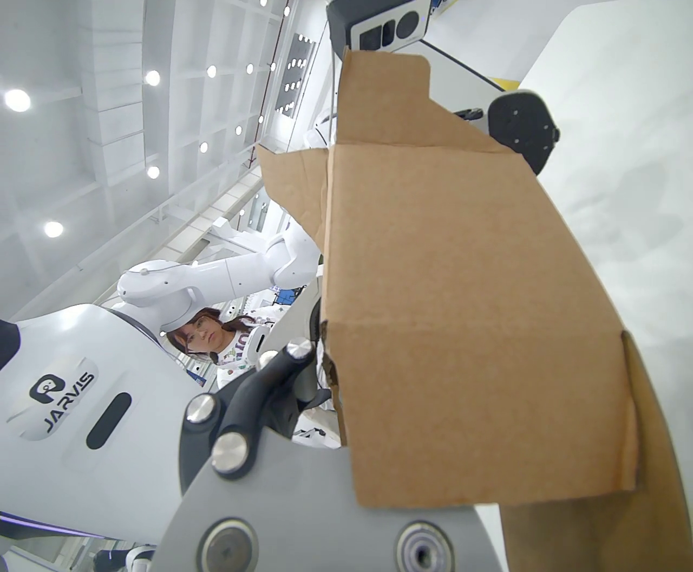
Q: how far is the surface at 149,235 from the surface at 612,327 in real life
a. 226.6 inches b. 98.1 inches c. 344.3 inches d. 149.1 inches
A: a
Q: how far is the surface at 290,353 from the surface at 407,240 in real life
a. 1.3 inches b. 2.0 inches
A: b
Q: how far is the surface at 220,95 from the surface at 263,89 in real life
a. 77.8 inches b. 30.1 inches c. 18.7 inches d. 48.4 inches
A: d
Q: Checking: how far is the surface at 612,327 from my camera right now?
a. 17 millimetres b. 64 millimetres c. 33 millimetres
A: b
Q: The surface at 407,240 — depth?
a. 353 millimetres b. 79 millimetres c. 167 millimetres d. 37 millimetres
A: b
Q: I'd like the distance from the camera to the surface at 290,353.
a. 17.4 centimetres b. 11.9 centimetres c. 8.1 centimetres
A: c
